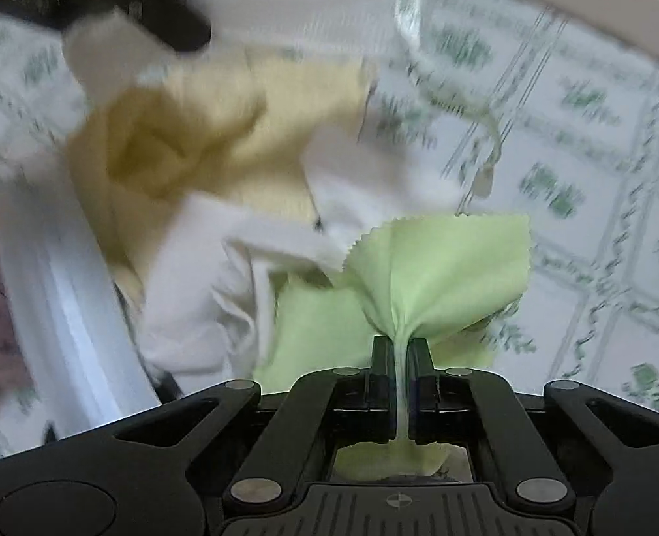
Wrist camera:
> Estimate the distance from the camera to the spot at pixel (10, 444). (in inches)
It's about 8.6 inches away.
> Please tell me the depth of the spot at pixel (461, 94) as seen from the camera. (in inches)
Approximately 11.6 inches.
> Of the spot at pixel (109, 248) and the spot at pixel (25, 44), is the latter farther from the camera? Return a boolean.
True
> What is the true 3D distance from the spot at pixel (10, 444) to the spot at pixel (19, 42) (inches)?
roughly 13.8 inches
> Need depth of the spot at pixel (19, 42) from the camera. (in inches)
Approximately 14.0 inches.
